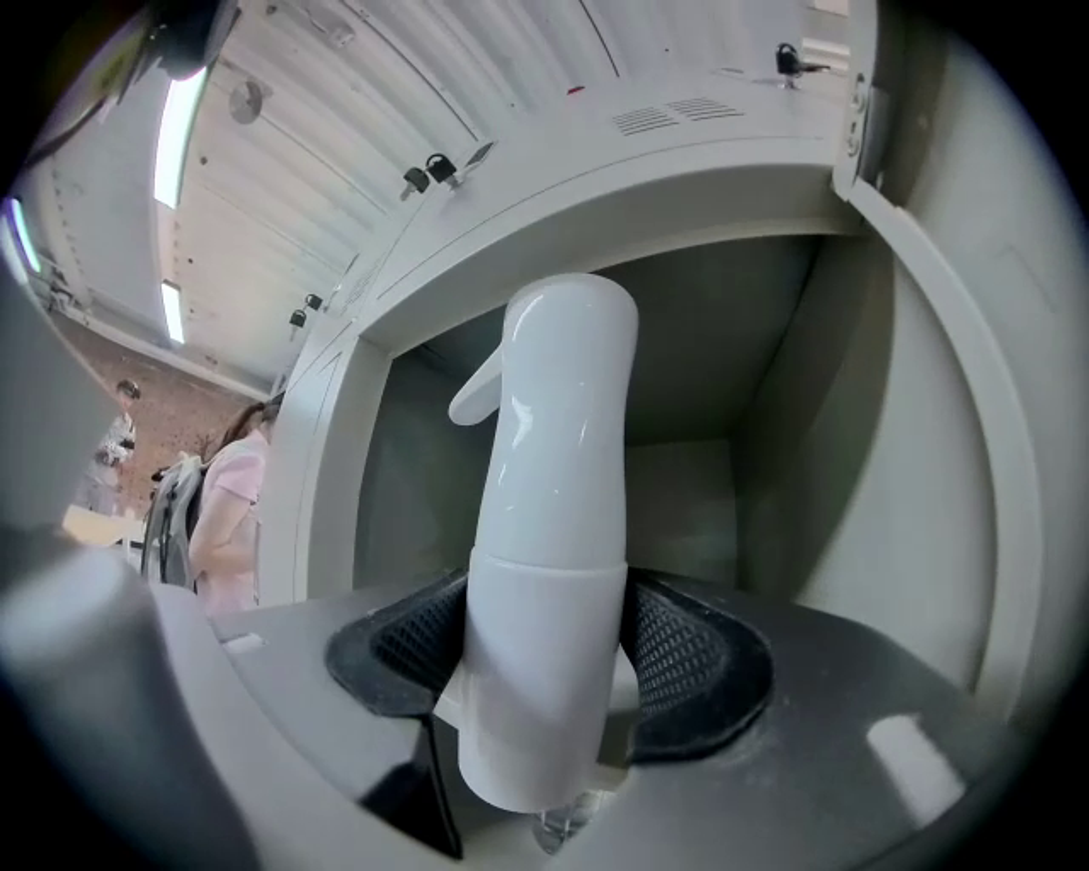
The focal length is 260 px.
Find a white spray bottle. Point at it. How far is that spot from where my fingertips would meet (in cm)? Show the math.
Where the fingertips would meet: at (528, 560), depth ≈ 10.7 cm
White spray bottle: at (548, 512), depth ≈ 7.2 cm
Forward = object depth − fingertip depth = 7.2 − 10.7 = -3.5 cm
Right of the fingertips ≈ 0.8 cm
Down from the fingertips ≈ -3.2 cm
Straight-line distance = √(forward² + right² + down²) = √((-3.5)² + 0.8² + (-3.2)²) = 4.8 cm
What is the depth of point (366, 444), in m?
0.136
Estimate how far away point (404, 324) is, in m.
0.128
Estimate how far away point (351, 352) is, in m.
0.135
